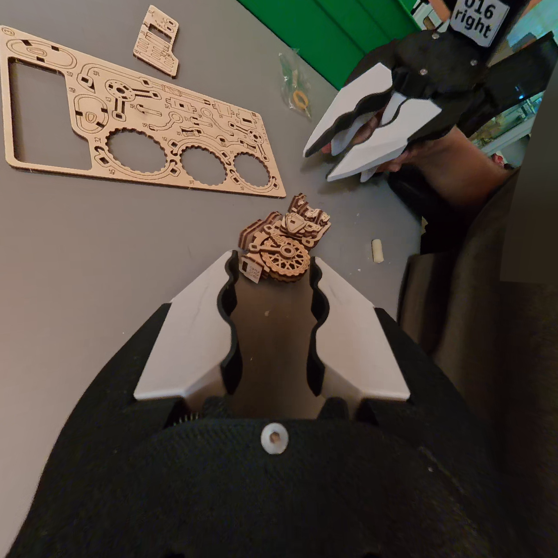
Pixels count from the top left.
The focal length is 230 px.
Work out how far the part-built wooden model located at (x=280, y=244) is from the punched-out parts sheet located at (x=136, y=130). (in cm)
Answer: 11.9 cm
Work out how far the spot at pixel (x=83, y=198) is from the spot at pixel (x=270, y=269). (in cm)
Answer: 10.8 cm
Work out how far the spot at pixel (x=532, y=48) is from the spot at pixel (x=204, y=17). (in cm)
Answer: 218.7 cm
